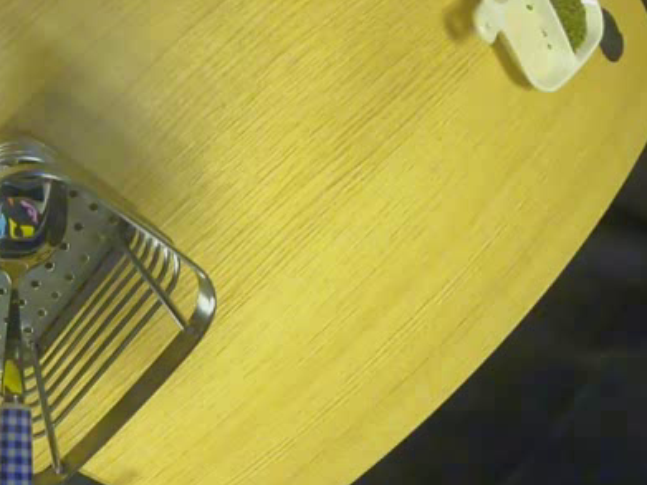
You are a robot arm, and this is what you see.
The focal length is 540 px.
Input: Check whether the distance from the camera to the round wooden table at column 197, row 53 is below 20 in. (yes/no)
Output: yes
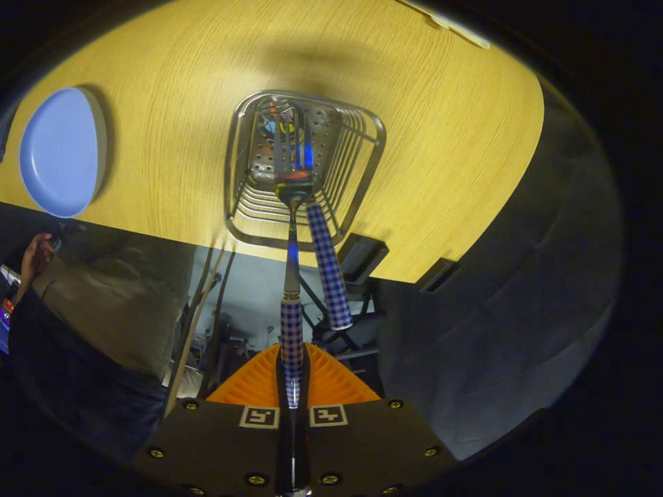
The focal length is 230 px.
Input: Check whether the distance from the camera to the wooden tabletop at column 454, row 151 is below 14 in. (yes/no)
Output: yes
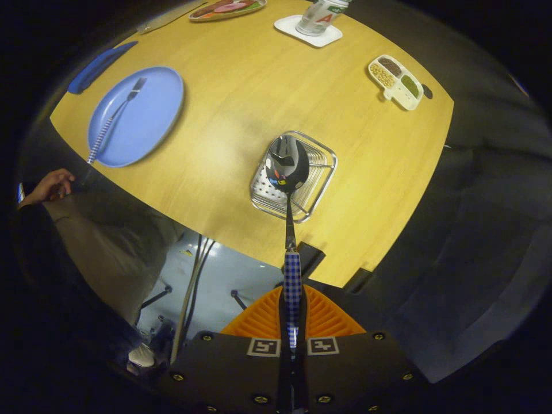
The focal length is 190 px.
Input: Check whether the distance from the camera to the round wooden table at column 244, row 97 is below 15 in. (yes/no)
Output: yes
